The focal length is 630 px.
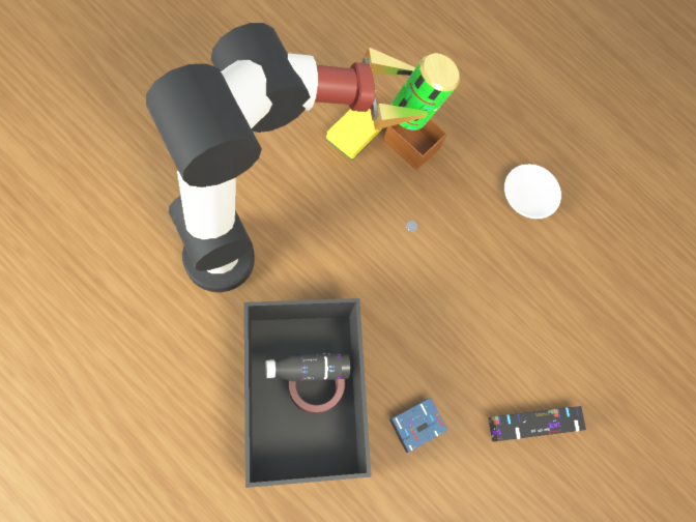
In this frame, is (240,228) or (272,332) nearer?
(240,228)

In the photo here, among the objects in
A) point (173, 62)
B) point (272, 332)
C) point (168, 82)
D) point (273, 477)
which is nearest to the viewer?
point (168, 82)

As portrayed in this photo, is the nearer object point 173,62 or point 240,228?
point 240,228

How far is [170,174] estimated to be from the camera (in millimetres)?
1271

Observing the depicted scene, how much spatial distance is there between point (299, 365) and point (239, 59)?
0.506m

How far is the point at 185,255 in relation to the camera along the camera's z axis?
1187 millimetres

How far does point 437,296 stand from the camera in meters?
1.249

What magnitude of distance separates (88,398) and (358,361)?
479 millimetres

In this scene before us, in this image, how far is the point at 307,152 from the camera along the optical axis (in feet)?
4.322

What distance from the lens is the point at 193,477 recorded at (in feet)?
3.618

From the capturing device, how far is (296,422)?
114.5 cm

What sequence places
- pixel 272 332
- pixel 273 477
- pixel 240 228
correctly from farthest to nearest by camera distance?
pixel 272 332 → pixel 273 477 → pixel 240 228

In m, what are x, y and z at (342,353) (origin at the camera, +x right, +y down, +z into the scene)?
(-0.010, 0.164, 1.107)

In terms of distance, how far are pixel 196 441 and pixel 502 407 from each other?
1.875ft

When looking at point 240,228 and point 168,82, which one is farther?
point 240,228

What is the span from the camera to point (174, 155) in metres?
0.741

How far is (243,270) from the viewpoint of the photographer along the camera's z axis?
1.189 m

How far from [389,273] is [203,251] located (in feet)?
1.314

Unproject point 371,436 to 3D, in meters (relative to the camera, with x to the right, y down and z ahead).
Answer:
(0.043, 0.324, 1.153)

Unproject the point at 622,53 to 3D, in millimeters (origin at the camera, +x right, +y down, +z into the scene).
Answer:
(672, -508, 1489)

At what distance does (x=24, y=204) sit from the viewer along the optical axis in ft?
4.011

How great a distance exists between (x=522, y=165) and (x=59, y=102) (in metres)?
0.961

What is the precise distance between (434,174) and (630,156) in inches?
18.52
